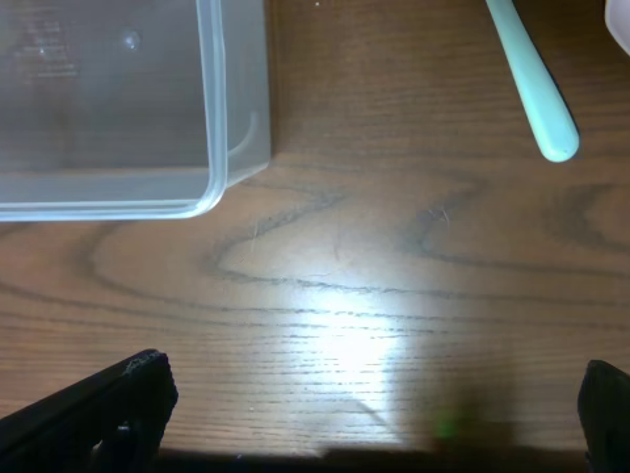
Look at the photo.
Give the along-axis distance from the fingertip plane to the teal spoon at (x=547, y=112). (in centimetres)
17.4 centimetres ahead.
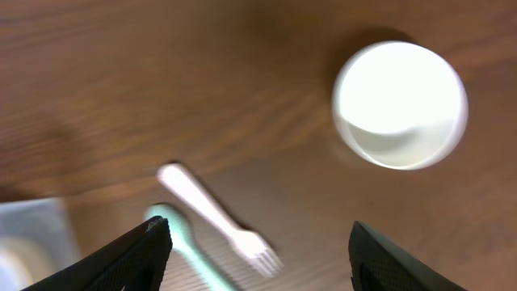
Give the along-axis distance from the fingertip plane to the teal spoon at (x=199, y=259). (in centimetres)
13.2 centimetres ahead.
